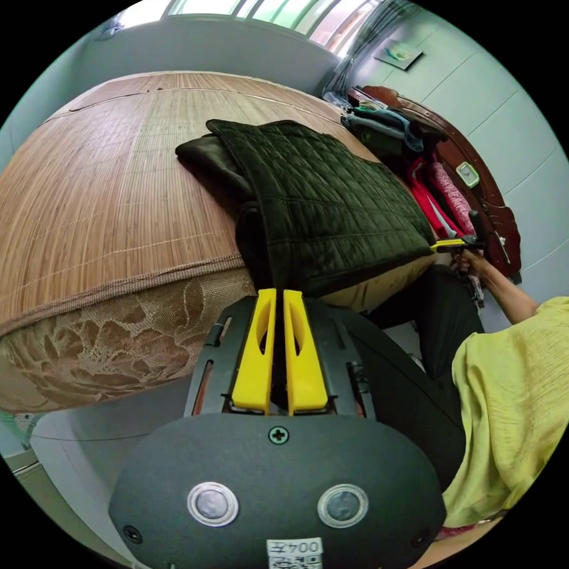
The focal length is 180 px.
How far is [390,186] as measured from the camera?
46.3cm

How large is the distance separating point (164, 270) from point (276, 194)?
5.52 inches

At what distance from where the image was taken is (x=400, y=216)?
364 millimetres

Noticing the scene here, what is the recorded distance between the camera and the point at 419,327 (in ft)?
1.72

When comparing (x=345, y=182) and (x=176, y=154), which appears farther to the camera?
(x=345, y=182)

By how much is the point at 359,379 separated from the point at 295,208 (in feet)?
0.60

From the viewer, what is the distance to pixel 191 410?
0.05 m

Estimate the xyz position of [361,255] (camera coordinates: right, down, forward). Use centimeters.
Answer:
(10.3, -3.9, 23.0)

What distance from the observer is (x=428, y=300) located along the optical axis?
49.8 centimetres

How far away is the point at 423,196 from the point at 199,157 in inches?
43.71

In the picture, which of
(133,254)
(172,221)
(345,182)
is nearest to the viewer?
(133,254)

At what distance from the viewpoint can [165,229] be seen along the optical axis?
6.59 inches

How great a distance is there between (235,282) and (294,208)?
0.10 metres

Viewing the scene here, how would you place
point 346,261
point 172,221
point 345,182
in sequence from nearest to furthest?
point 172,221 → point 346,261 → point 345,182

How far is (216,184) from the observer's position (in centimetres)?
22.3

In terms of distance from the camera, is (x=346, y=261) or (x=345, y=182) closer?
(x=346, y=261)

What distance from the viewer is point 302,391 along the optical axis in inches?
2.50

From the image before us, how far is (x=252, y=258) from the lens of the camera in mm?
186

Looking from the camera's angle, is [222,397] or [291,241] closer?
[222,397]

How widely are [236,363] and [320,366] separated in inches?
1.45

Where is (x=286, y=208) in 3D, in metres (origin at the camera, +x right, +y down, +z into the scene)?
(0.002, -0.083, 0.189)

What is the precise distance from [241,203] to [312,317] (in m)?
0.15

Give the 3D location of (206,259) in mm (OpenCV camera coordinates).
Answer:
(-78, -26, 173)
